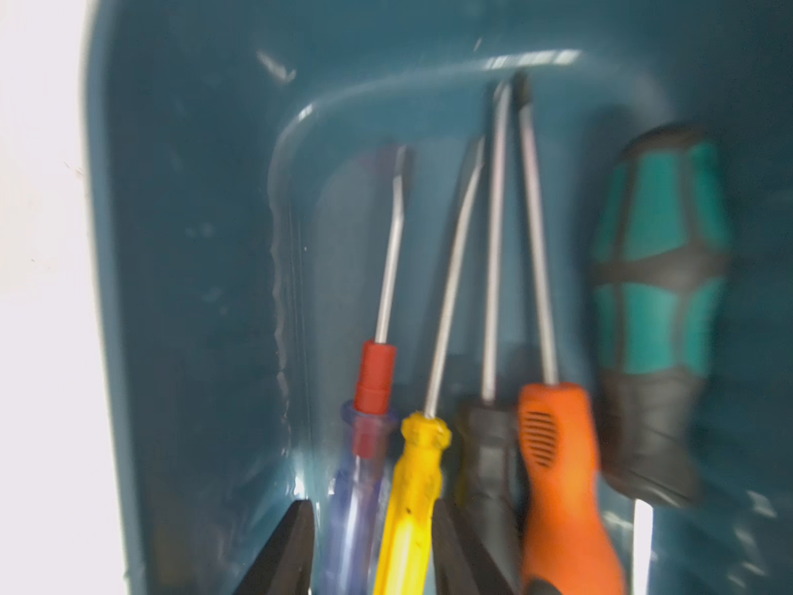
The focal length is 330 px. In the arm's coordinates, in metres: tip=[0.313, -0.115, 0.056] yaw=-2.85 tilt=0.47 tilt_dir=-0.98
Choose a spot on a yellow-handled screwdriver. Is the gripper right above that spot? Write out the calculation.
Yellow-handled screwdriver: at (415, 494)
Where the gripper would land: (366, 456)
Gap right in the image: about 0.018 m
Gap up in the image: about -0.009 m
Image right, in the arm's axes = (cos(yaw), sin(yaw)) = (cos(-2.85), sin(-2.85)) = (-0.958, -0.287)
Image up, in the arm's axes = (-sin(yaw), cos(yaw)) = (0.287, -0.958)
Move = gap right * image right + gap up * image up = 0.018 * (-0.958, -0.287) + (-0.009) * (0.287, -0.958) = (-0.020, 0.003) m
Goal = tip + move = (0.313, -0.115) + (-0.020, 0.003) = (0.293, -0.112) m
Length of the move = sqrt((-0.020)^2 + 0.003^2) = 0.02022 m
Lined up (within 0.02 m)? 0.02022 >= 0.02, so no
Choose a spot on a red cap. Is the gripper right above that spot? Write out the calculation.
Red cap: at (370, 380)
Where the gripper would land: (366, 456)
Gap right in the image: about 0.002 m
Gap up in the image: about 0.029 m
Image right, in the arm's axes = (cos(yaw), sin(yaw)) = (cos(-2.85), sin(-2.85)) = (-0.958, -0.287)
Image up, in the arm's axes = (-sin(yaw), cos(yaw)) = (0.287, -0.958)
Move = gap right * image right + gap up * image up = 0.002 * (-0.958, -0.287) + 0.029 * (0.287, -0.958) = (0.006, -0.028) m
Goal = tip + move = (0.313, -0.115) + (0.006, -0.028) = (0.319, -0.143) m
Length of the move = sqrt(0.006^2 + (-0.028)^2) = 0.029 m
Lined up (within 0.02 m)? 0.029 >= 0.02, so no
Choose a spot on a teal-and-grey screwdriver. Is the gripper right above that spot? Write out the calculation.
Teal-and-grey screwdriver: at (660, 288)
Where the gripper would land: (366, 456)
Gap right in the image: about 0.082 m
Gap up in the image: about 0.058 m
Image right, in the arm's axes = (cos(yaw), sin(yaw)) = (cos(-2.85), sin(-2.85)) = (-0.958, -0.287)
Image up, in the arm's axes = (-sin(yaw), cos(yaw)) = (0.287, -0.958)
Move = gap right * image right + gap up * image up = 0.082 * (-0.958, -0.287) + 0.058 * (0.287, -0.958) = (-0.062, -0.079) m
Goal = tip + move = (0.313, -0.115) + (-0.062, -0.079) = (0.251, -0.194) m
Length of the move = sqrt((-0.062)^2 + (-0.079)^2) = 0.100 m
Lined up (within 0.02 m)? 0.100 >= 0.02, so no
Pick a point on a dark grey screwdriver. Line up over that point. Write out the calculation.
Dark grey screwdriver: at (487, 452)
Where the gripper would land: (366, 456)
Gap right in the image: about 0.040 m
Gap up in the image: about 0.009 m
Image right, in the arm's axes = (cos(yaw), sin(yaw)) = (cos(-2.85), sin(-2.85)) = (-0.958, -0.287)
Image up, in the arm's axes = (-sin(yaw), cos(yaw)) = (0.287, -0.958)
Move = gap right * image right + gap up * image up = 0.040 * (-0.958, -0.287) + 0.009 * (0.287, -0.958) = (-0.036, -0.020) m
Goal = tip + move = (0.313, -0.115) + (-0.036, -0.020) = (0.277, -0.135) m
Length of the move = sqrt((-0.036)^2 + (-0.020)^2) = 0.041 m
Lined up before moving (within 0.02 m)? 0.041 >= 0.02, so no
